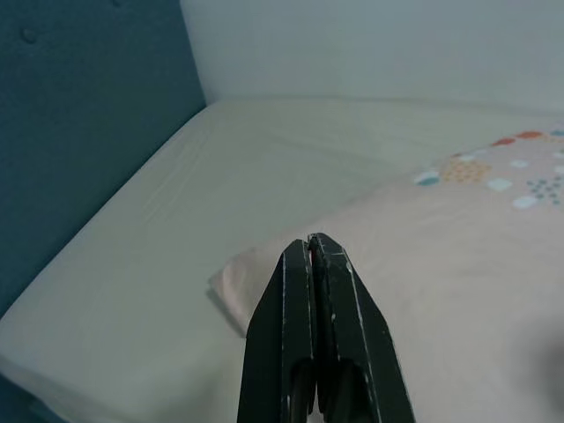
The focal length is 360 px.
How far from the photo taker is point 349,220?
413mm

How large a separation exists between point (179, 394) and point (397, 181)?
381 millimetres

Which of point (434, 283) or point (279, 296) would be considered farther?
point (434, 283)

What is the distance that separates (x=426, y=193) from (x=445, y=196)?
0.81 inches

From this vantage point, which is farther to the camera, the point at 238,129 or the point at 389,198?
the point at 238,129

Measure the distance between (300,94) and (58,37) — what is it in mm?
573

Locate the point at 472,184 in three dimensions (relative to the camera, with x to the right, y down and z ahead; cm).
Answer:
(21.3, -2.9, 40.8)

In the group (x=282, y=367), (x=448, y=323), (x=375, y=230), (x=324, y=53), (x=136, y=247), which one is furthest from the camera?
(x=324, y=53)

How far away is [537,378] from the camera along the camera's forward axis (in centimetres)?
26.2

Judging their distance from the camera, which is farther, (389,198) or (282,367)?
(389,198)

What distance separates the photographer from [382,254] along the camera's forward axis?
0.359 m

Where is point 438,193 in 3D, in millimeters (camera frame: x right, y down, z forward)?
(175, -19, 411)

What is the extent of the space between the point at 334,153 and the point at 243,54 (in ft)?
1.271

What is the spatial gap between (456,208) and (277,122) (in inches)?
23.36

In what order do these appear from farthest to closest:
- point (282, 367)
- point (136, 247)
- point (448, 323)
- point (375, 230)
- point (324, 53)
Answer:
point (324, 53)
point (136, 247)
point (375, 230)
point (448, 323)
point (282, 367)

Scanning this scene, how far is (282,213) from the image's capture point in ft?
2.208

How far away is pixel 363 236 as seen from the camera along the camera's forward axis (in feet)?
1.261

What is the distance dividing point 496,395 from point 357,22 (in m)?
0.804

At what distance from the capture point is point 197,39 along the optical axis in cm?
92.9

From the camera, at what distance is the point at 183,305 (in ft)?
1.736

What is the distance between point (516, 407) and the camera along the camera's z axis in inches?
9.92

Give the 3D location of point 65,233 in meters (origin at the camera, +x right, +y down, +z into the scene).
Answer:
(-0.422, 0.046, 0.681)

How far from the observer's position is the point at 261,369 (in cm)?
6.5
